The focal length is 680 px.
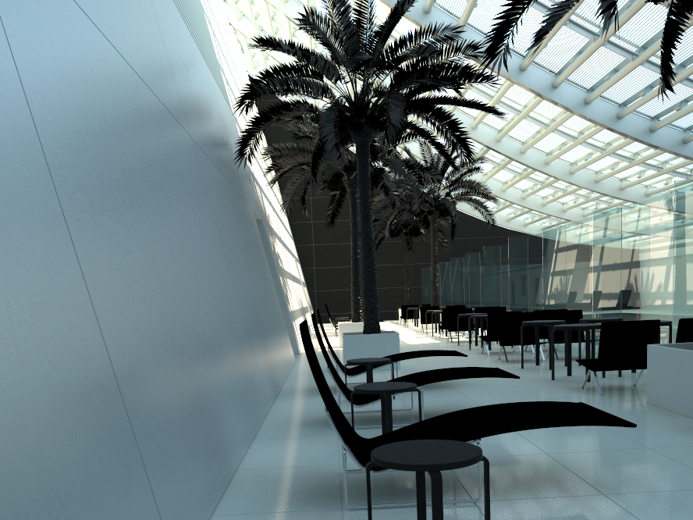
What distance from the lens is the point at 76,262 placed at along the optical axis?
3.12 meters

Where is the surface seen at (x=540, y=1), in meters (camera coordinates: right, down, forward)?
(4.19, -5.46, 15.89)

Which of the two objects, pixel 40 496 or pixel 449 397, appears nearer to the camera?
pixel 40 496

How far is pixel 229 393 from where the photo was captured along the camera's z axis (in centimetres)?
579

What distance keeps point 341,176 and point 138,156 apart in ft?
42.8

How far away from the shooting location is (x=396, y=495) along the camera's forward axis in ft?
13.9

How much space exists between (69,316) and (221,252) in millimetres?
5069

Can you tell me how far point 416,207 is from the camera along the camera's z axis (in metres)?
25.7

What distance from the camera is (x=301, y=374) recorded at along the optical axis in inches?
466

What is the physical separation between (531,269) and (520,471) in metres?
13.3

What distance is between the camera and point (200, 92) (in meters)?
10.8

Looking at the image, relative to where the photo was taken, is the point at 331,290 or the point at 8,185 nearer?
the point at 8,185

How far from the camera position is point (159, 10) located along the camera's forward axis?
8788 millimetres

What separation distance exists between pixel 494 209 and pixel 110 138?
34.1 meters

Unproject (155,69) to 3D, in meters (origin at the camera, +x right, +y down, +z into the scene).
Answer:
(-1.86, -1.82, 7.12)

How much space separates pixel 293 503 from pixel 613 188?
23.3 meters

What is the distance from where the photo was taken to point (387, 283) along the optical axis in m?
37.3

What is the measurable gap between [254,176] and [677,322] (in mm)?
11817

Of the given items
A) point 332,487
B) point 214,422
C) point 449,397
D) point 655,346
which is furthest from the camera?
point 449,397

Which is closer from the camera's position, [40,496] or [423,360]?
[40,496]

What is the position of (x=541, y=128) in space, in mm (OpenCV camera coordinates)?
(6328, -4167, 23069)

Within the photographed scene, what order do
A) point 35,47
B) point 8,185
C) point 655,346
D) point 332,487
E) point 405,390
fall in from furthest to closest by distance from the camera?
1. point 655,346
2. point 405,390
3. point 332,487
4. point 35,47
5. point 8,185

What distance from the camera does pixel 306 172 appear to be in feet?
59.8
